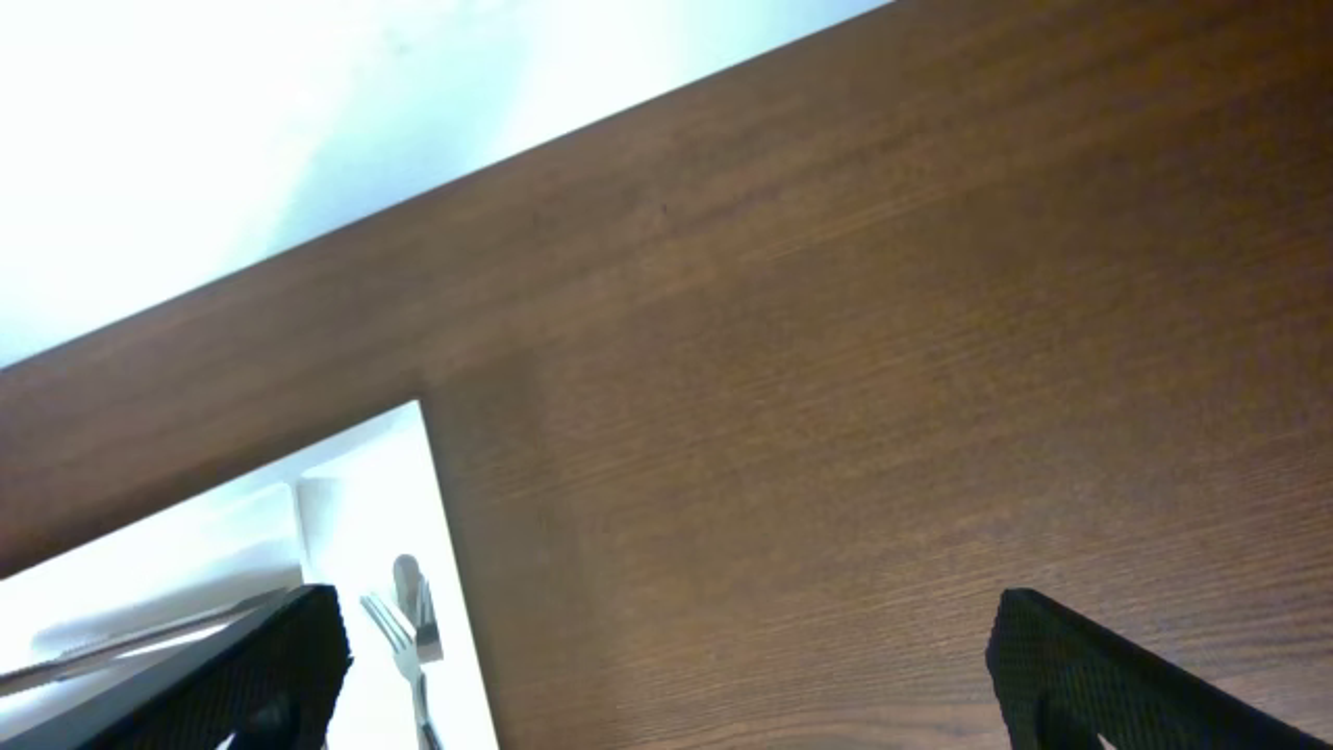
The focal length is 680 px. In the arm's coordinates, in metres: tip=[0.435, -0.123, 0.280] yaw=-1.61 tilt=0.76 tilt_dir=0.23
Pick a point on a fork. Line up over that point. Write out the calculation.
Fork: at (390, 623)
Going straight down, the gripper lands at: (793, 592)
Offset right in the image ~ -0.241 m
Offset up in the image ~ -0.021 m
Image right, in the arm's axes = (cos(yaw), sin(yaw)) = (cos(-1.61), sin(-1.61)) = (-0.039, -0.999)
Image up, in the arm's axes = (-sin(yaw), cos(yaw)) = (0.999, -0.039)
Move = offset right * image right + offset up * image up = -0.241 * (-0.039, -0.999) + (-0.021) * (0.999, -0.039) = (-0.012, 0.242) m
Goal = tip + move = (0.435, -0.123) + (-0.012, 0.242) = (0.423, 0.119) m
Distance to move = sqrt((-0.012)**2 + 0.242**2) = 0.242 m
Already lined up (within 0.02 m)? 0.242 >= 0.02, so no
